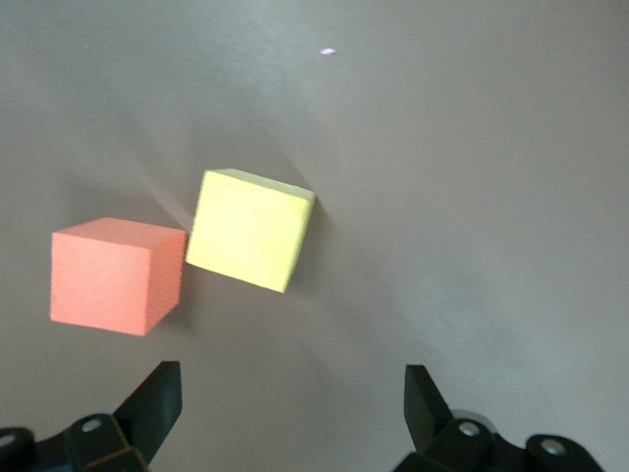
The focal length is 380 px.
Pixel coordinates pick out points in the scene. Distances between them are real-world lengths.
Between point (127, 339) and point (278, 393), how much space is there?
132 mm

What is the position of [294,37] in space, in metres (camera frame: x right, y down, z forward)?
(-0.016, -0.138, 0.258)

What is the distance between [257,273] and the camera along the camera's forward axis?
234mm

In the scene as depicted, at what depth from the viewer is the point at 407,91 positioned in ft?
0.86

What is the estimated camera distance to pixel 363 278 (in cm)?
29.4

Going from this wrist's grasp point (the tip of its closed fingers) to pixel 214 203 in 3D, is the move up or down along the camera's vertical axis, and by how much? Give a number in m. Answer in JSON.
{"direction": "up", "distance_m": 0.084}

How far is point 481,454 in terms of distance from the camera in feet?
0.31

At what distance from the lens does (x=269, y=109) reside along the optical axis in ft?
0.88

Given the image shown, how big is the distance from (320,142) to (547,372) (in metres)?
0.26

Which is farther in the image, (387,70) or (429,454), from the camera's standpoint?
(387,70)

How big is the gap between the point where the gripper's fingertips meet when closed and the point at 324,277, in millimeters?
135

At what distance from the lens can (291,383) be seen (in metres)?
0.32

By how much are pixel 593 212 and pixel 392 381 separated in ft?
0.65

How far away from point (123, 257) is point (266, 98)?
0.467 ft

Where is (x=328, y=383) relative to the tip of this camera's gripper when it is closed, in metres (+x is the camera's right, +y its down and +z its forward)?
(0.020, 0.056, 0.150)

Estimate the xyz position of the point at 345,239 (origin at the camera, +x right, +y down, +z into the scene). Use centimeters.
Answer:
(2.1, -0.1, 28.7)

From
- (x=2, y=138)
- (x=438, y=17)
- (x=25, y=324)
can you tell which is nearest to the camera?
(x=438, y=17)

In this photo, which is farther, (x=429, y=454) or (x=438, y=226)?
(x=438, y=226)

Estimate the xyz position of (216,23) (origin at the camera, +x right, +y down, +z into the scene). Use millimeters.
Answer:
(-69, -148, 258)

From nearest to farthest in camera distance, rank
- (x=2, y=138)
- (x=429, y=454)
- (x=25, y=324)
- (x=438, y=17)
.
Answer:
(x=429, y=454)
(x=438, y=17)
(x=2, y=138)
(x=25, y=324)

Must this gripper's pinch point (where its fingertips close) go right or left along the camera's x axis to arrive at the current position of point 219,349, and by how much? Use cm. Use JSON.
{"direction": "left", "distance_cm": 7.0}

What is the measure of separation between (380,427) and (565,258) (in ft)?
0.66

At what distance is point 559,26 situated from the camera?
0.25 meters

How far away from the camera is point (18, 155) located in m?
0.28

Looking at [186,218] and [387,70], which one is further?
[186,218]

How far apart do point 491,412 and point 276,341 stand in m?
0.19

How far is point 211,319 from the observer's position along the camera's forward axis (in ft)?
1.00
